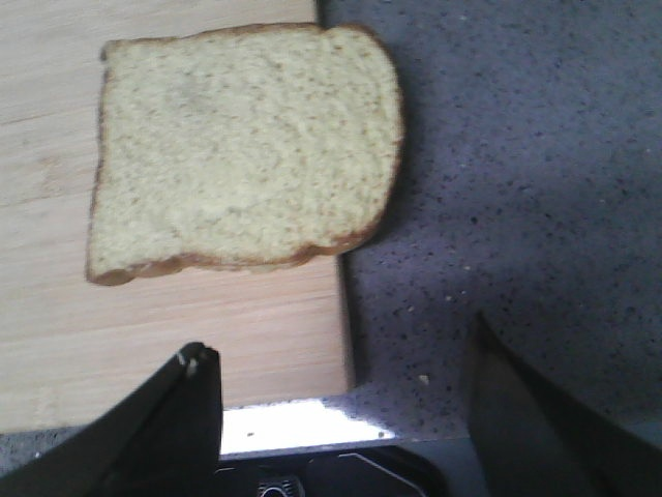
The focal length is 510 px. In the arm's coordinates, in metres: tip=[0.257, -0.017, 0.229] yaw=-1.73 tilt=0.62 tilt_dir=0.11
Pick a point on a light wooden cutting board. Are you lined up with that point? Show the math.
Light wooden cutting board: pixel (81, 342)
Spot straight below the gripper: (388, 367)
Gap right in the picture ≈ -0.142 m
Gap up in the picture ≈ 0.015 m
Picture right, in the arm's axes = (cos(yaw), sin(yaw)) = (cos(-1.73), sin(-1.73)) = (-0.159, -0.987)
Picture up, in the arm's axes = (-sin(yaw), cos(yaw)) = (0.987, -0.159)
Move = gap right × picture right + gap up × picture up = -0.142 × (-0.159, -0.987) + 0.015 × (0.987, -0.159) = (0.037, 0.138) m
New position = tip + move = (0.257, -0.017) + (0.037, 0.138) = (0.294, 0.121) m
Length of the move = √(0.037² + 0.138²) = 0.143 m
Lined up (within 0.02 m)? 0.143 ≥ 0.02, so no
